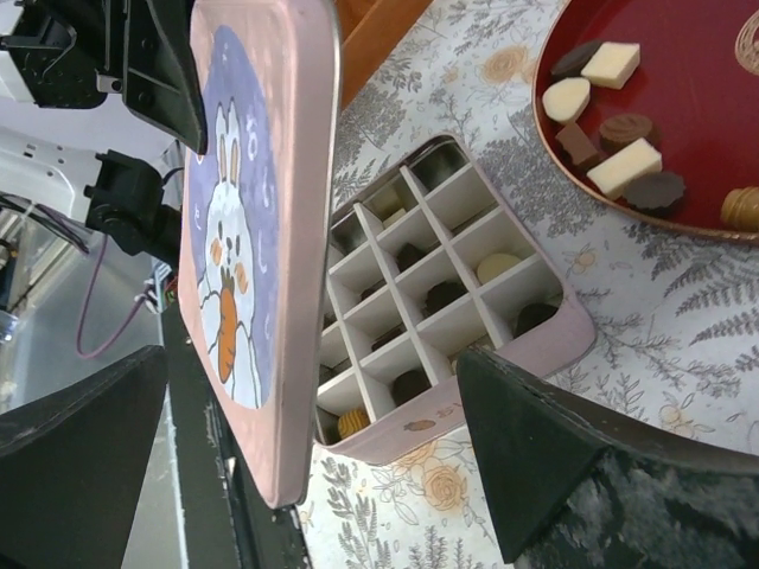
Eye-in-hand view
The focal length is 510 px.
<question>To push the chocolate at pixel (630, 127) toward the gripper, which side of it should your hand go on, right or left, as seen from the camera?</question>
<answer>right</answer>
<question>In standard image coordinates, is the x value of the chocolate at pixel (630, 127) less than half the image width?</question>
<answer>no</answer>
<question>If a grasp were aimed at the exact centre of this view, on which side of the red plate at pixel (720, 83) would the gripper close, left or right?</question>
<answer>left</answer>
